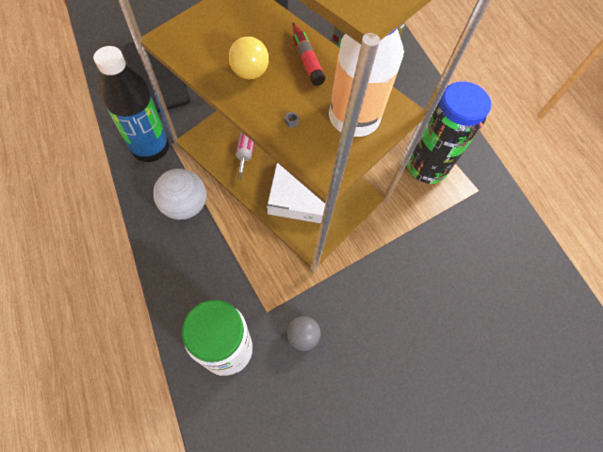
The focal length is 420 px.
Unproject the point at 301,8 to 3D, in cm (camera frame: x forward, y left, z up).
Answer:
(76.0, -0.1, 39.3)

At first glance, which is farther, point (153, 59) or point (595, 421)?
point (153, 59)

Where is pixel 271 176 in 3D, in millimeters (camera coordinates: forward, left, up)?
(600, 42, 71)

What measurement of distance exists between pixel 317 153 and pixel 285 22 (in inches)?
7.02

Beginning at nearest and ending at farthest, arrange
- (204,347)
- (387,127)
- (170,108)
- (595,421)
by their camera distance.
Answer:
(204,347), (387,127), (595,421), (170,108)

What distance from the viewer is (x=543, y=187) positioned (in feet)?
5.237

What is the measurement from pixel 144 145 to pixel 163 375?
89.6 cm

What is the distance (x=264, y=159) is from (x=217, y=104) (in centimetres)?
19.5

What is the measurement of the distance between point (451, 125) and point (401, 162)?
0.234 feet

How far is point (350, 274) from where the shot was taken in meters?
0.555

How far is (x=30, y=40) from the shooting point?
176.6 centimetres

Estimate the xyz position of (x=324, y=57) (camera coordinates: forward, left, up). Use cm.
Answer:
(45.4, -2.5, 18.2)

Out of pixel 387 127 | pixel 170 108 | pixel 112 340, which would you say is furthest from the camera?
pixel 112 340

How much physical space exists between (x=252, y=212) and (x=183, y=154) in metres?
0.141

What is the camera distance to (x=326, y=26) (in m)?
0.744

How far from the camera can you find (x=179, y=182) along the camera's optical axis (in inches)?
20.51

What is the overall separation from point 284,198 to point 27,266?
47.08 inches

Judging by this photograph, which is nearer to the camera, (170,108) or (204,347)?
(204,347)

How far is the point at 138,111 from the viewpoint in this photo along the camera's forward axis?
51.8 cm

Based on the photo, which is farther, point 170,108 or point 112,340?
point 112,340

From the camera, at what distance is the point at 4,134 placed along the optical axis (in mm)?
1567

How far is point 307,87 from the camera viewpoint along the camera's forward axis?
17.16 inches

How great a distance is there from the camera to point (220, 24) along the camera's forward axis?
46.7 cm
